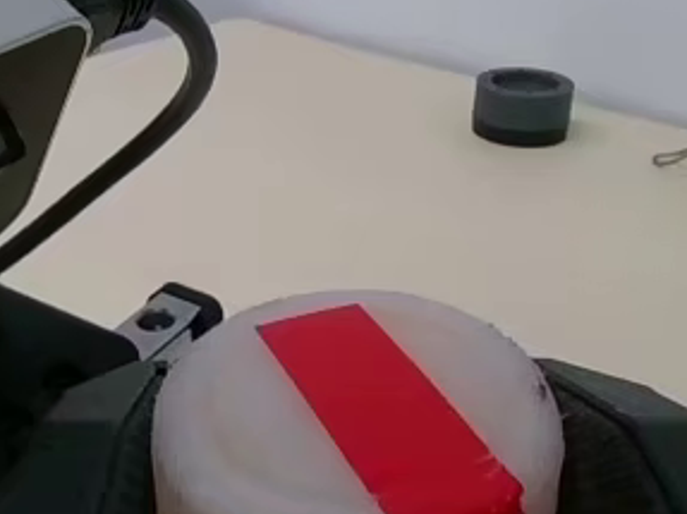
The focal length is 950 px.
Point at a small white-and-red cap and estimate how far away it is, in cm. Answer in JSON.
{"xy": [357, 445], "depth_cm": 8.3}
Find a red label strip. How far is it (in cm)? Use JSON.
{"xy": [446, 493], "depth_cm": 7.8}
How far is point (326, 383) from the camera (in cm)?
9.0
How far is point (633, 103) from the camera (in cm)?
64.9
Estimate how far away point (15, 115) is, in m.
0.120
